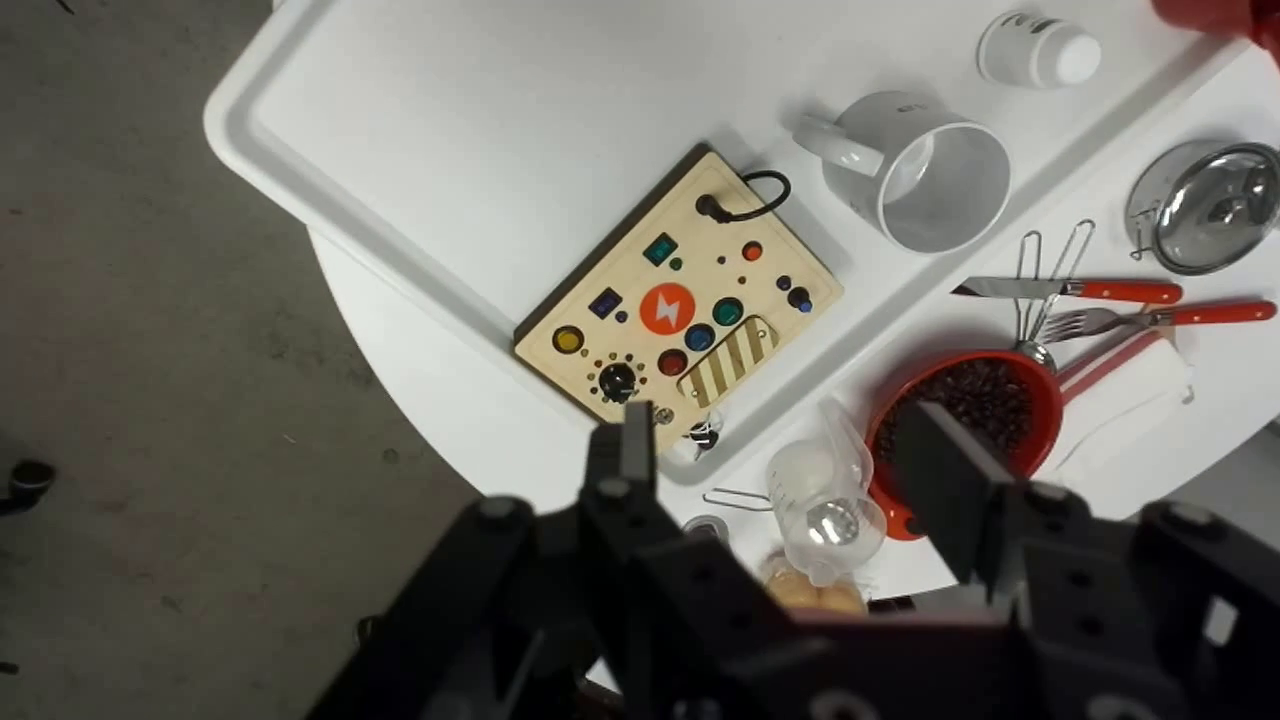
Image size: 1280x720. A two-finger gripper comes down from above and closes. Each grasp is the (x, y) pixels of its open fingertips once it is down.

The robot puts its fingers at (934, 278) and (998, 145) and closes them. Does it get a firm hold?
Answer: No

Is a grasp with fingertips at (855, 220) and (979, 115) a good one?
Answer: Yes

